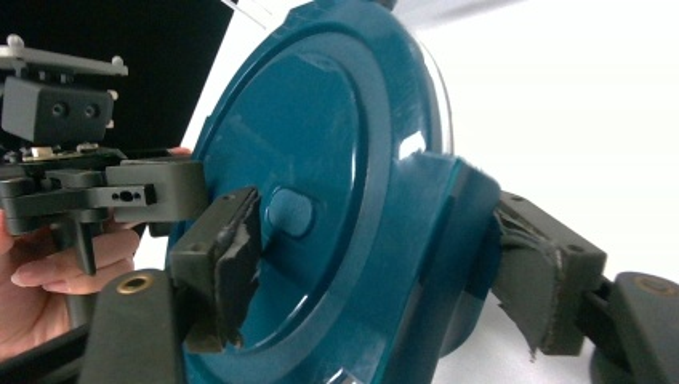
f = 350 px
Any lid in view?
Yes

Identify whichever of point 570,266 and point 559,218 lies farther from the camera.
Point 559,218

